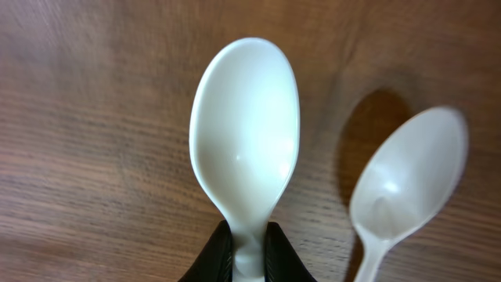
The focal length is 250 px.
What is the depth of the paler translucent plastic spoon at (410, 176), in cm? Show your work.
True size ≈ 6.4 cm
Edge pixels: (359, 235), (464, 117)
Size in the image = √((464 − 359)² + (235 − 117)²) = 158 px
Depth = focal length × true size / size in the image = 250 × 6.4 / 158 = 10.1 cm
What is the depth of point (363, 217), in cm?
10.4
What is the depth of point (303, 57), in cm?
9.3
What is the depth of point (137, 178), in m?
0.108
